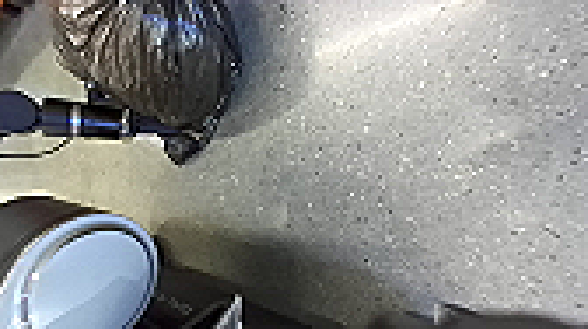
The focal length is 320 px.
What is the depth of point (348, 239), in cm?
43.1
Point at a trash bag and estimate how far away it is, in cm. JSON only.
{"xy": [152, 47], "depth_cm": 40.0}
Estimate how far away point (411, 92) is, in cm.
36.5
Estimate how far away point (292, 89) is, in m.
0.458
